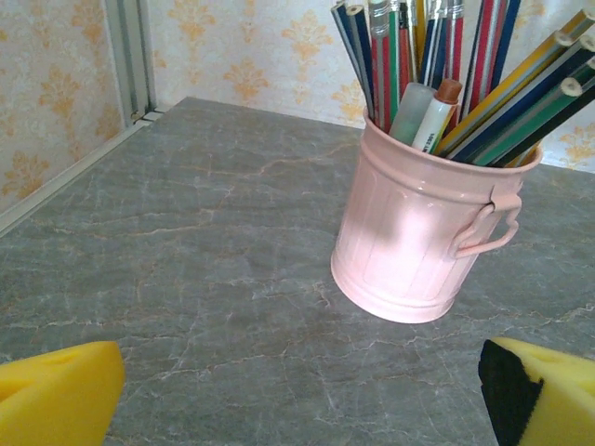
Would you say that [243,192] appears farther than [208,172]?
No

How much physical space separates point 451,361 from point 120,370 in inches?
7.38

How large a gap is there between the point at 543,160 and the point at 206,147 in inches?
16.48

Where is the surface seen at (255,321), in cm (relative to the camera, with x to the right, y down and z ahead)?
(-2.3, 5.9, 22.1)

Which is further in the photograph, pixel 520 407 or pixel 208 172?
pixel 208 172

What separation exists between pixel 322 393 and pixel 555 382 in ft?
0.46

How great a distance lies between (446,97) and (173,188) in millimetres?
239

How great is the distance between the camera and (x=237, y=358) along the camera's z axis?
200mm

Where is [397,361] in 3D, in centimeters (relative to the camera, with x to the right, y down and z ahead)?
(6.0, 8.0, 21.0)

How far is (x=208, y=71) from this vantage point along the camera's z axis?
18.80 inches

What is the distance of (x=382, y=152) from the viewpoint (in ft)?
0.62

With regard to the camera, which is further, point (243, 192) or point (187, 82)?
point (187, 82)

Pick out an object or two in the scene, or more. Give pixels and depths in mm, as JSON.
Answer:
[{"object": "pink pen cup", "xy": [424, 231], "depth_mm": 193}]

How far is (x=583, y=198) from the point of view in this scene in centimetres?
40.1

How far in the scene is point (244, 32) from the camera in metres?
0.44

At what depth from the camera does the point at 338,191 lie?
0.35m

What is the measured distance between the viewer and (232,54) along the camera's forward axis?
0.46 metres

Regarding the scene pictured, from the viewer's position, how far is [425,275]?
20.9 cm
